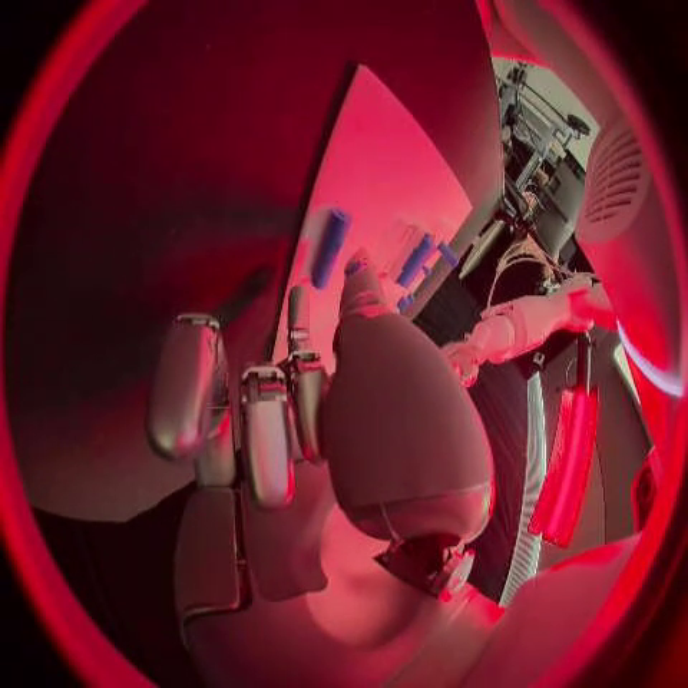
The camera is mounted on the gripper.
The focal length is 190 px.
From where the picture was taken, pixel (403, 188) is about 14.5 centimetres away.
From the viewpoint of this photo, the bar at (331, 248) is 12.2 centimetres away.
Pixel (220, 209) is at a depth of 7.4 centimetres.
Measured from the camera, pixel (349, 142) sits behind pixel (265, 136) by 2.5 centimetres.
Measured from the camera, pixel (381, 146) is 10.2 centimetres away.
Pixel (321, 234) appears at a camera distance of 12.4 centimetres.
The Euclidean distance from pixel (349, 142) to pixel (220, 209) measures 7.6 centimetres.
